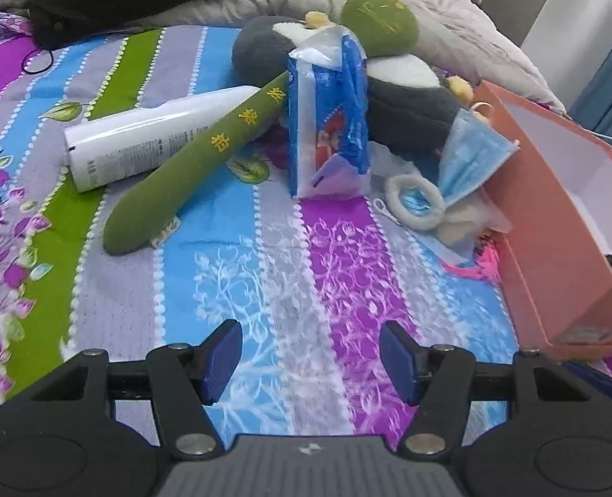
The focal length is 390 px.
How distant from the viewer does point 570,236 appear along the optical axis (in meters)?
0.282

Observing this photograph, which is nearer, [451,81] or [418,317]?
[418,317]

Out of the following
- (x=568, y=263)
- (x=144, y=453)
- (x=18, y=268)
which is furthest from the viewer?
(x=568, y=263)

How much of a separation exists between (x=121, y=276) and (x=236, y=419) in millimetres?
129

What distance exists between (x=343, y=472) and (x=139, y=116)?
32.7cm

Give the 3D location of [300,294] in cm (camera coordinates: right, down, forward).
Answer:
(-0.4, 3.5, 29.3)

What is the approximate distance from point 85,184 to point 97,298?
11.1cm

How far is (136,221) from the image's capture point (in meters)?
0.272

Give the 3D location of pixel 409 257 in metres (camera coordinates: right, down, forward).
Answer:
(0.097, 0.009, 0.356)

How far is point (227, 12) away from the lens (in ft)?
1.695

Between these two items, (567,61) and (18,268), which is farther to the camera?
(567,61)

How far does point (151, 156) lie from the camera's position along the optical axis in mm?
315

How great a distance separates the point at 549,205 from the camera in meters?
0.313

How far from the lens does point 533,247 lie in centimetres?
33.0

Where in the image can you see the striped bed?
[219,286]

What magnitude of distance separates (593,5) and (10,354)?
2576 mm

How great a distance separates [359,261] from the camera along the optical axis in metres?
0.332

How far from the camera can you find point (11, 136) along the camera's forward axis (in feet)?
0.979
